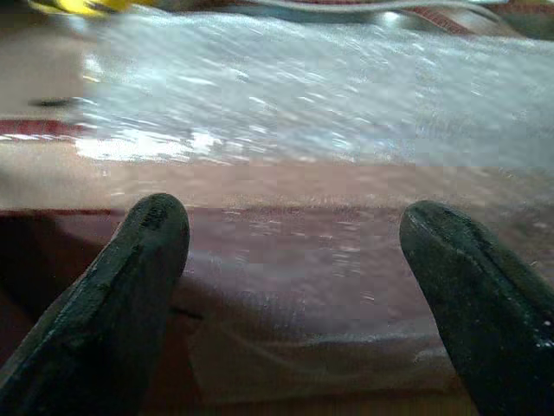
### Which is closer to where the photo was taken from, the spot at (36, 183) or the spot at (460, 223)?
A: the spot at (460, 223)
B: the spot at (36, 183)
A: the spot at (460, 223)

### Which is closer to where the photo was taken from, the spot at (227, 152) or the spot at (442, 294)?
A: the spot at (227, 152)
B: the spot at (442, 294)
B: the spot at (442, 294)

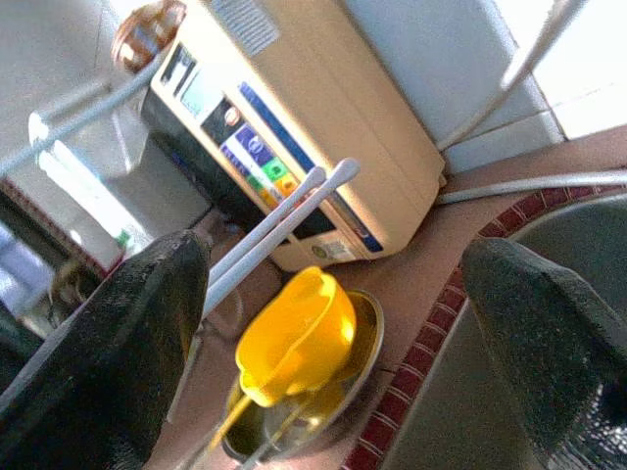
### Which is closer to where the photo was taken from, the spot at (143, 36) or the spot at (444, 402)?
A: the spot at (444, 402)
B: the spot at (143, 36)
A: the spot at (444, 402)

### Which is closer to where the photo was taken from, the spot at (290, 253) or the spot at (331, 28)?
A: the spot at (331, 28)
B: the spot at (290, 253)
A: the spot at (331, 28)

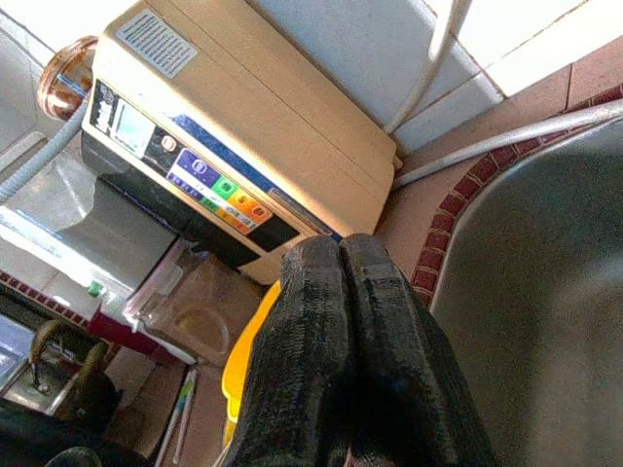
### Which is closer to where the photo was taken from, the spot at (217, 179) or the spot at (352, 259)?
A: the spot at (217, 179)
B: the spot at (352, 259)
B: the spot at (352, 259)

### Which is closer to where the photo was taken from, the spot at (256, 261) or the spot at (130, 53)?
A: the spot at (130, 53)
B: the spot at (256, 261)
A: the spot at (130, 53)

